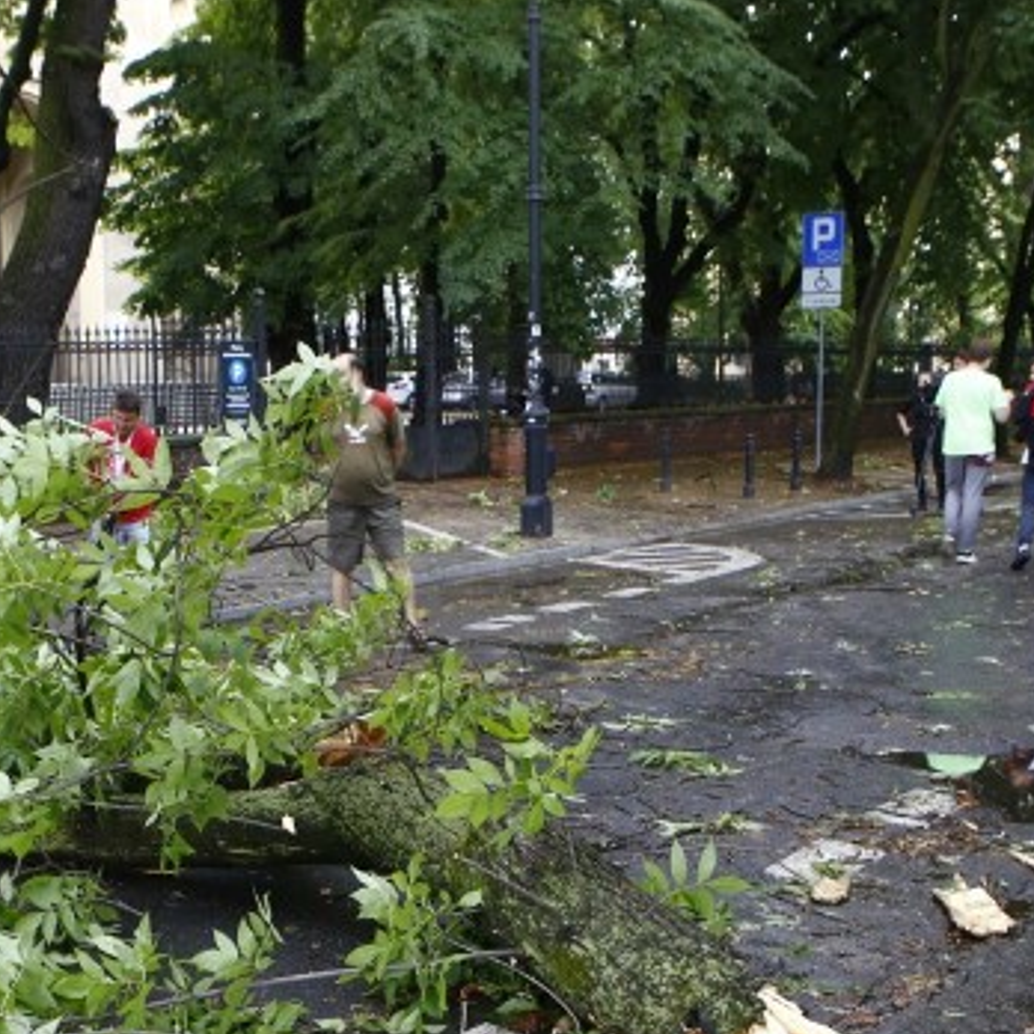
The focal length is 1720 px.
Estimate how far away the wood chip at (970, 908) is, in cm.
648.0
